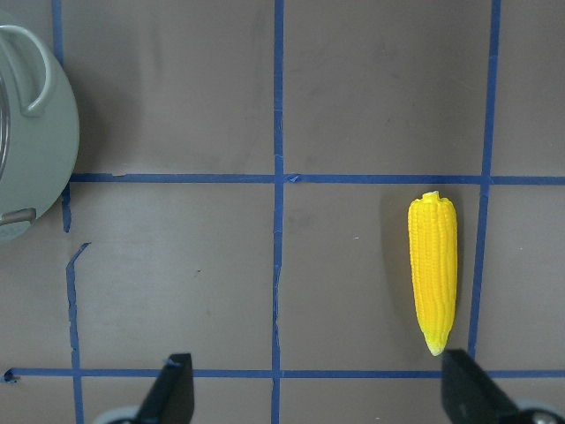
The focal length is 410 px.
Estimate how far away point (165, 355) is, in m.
0.491
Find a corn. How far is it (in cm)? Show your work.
Location: (433, 220)
Edges: (430, 193), (439, 353)
Size in pixels = sqrt((439 - 430)**2 + (353 - 193)**2) = 160 px
Physical size ~ 18.3 cm
Distance from the camera = focal length * physical size / size in pixels = 410 * 18.3 / 160 = 46.9 cm
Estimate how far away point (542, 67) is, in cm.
44.7
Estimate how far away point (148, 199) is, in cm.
46.6
